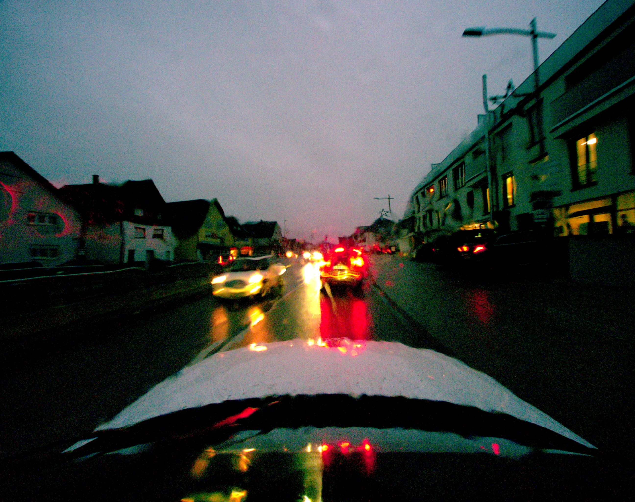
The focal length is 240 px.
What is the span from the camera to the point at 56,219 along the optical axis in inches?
862

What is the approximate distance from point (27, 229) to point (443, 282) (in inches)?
1222

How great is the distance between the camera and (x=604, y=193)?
401 inches

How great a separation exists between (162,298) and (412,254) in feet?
67.5

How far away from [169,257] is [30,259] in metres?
17.4

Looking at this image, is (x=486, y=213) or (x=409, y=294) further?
(x=486, y=213)

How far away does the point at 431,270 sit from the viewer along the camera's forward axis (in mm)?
13224

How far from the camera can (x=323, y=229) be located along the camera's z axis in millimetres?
9085

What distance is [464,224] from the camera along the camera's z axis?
73.2ft

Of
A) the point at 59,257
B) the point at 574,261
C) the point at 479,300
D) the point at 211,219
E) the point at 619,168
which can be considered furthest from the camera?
the point at 211,219

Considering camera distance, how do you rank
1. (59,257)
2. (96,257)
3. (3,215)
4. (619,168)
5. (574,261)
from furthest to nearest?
(96,257), (59,257), (3,215), (619,168), (574,261)

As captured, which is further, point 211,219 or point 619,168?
point 211,219

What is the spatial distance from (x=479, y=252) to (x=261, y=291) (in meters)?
8.40

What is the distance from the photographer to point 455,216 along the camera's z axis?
24203mm

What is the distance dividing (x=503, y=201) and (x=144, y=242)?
133 feet

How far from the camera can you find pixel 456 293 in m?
7.28

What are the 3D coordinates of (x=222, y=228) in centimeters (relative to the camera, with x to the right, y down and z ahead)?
(-2097, -441, 4987)

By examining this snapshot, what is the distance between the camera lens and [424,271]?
13.1 metres

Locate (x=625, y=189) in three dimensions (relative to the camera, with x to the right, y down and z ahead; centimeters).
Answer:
(1199, -235, 940)

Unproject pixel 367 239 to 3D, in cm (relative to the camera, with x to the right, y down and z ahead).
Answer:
(1520, -323, 7873)

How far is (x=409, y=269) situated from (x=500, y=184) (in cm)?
966

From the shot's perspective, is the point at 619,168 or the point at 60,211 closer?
the point at 619,168

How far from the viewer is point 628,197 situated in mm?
9517
